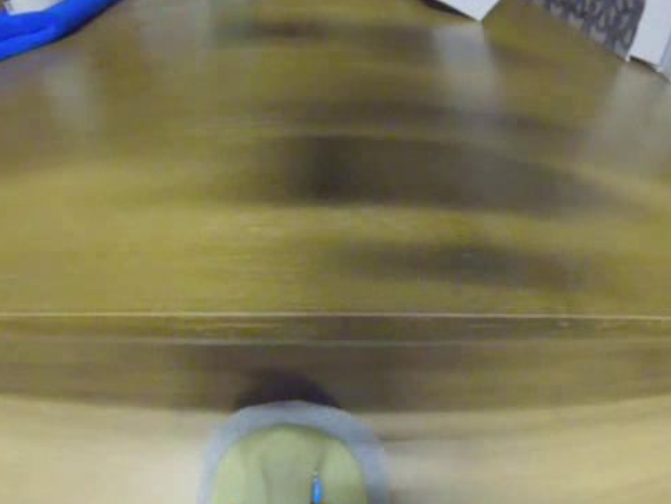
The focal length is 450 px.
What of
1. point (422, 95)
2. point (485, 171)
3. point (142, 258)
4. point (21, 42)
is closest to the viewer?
point (142, 258)

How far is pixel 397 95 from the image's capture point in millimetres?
139

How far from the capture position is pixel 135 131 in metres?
0.121

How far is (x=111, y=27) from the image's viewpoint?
7.76 inches

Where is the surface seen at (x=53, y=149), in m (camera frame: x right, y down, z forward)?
(-0.086, -0.042, 0.117)

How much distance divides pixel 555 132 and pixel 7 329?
0.176 m

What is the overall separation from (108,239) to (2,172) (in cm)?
6.3

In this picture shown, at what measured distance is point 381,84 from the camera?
0.144 metres

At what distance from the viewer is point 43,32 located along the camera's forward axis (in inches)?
7.21

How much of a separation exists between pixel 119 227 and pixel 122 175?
0.021 meters

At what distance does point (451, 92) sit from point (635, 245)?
0.083m

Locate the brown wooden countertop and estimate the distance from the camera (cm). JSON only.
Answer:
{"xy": [276, 177], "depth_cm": 10.8}

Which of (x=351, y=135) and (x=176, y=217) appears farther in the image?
(x=351, y=135)

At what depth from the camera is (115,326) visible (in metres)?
0.085

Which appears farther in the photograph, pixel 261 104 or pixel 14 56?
pixel 14 56

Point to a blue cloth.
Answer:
[11, 31]

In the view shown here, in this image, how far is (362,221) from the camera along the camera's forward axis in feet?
0.330

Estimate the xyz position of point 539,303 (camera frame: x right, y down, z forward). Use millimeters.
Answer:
(45, 11, 90)

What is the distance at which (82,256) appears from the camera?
9.1 cm
